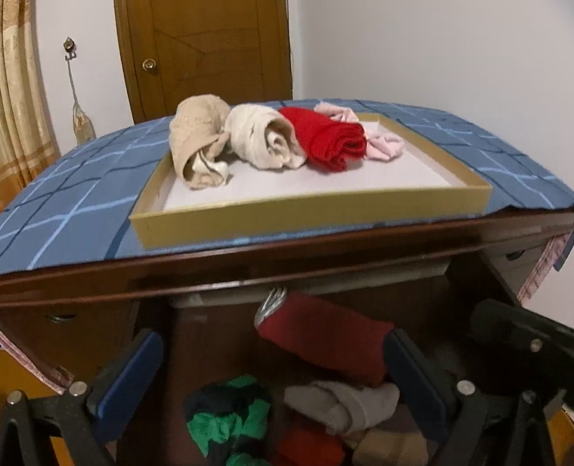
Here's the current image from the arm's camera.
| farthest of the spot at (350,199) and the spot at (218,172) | the spot at (218,172) |
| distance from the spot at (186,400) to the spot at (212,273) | 14 centimetres |
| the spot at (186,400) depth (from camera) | 21 centimetres |
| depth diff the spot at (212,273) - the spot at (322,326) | -5 centimetres |
